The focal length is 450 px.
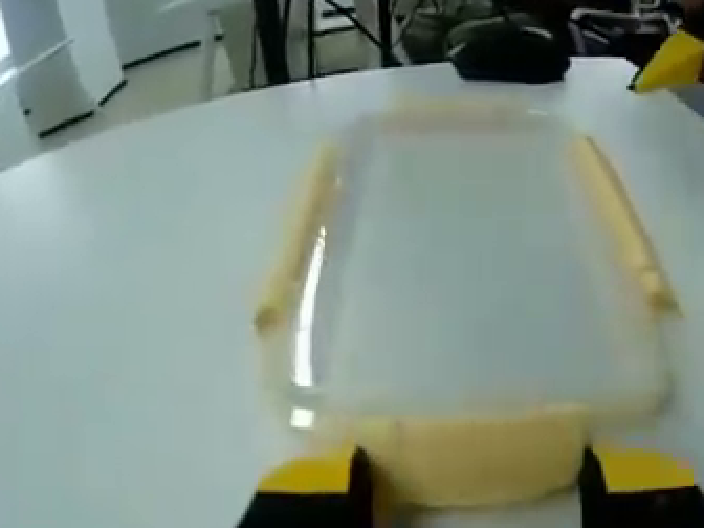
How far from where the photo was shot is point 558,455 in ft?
0.340

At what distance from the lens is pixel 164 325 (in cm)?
18.4

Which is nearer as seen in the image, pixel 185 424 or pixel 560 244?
pixel 185 424

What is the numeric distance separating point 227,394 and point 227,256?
7.6 centimetres

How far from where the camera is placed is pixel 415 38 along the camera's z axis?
129.9cm

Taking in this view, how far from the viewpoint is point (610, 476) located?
0.251ft

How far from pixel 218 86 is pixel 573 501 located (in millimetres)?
2858

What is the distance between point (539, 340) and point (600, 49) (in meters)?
1.307

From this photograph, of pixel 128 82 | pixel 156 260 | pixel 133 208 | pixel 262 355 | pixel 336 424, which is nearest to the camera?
pixel 336 424

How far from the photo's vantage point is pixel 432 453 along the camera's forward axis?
11.1cm

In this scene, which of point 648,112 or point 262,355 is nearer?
point 262,355

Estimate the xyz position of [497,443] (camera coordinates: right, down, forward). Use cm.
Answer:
(3.7, 5.0, 10.9)

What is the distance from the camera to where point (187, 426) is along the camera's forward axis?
14.6 centimetres

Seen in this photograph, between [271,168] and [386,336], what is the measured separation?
147mm

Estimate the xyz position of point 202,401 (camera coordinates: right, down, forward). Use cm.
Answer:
(-5.8, 5.0, 15.3)

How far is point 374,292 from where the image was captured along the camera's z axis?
173 millimetres

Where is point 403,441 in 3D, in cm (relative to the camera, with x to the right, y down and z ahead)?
(1.2, 4.9, 11.5)

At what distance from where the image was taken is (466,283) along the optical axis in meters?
0.166

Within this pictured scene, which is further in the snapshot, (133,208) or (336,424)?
(133,208)

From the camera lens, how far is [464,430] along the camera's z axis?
0.113 meters

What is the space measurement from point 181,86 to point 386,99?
10.718ft

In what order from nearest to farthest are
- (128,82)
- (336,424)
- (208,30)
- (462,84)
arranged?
(336,424) < (462,84) < (208,30) < (128,82)

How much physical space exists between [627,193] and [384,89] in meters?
0.204
